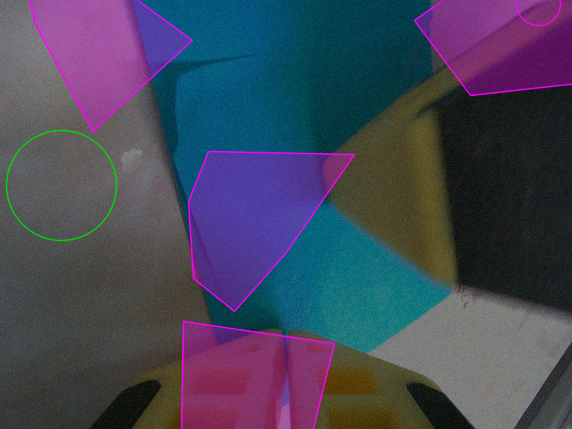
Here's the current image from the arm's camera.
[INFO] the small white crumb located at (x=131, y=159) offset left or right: left by 30 millimetres
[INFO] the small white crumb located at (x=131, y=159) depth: 69 millimetres
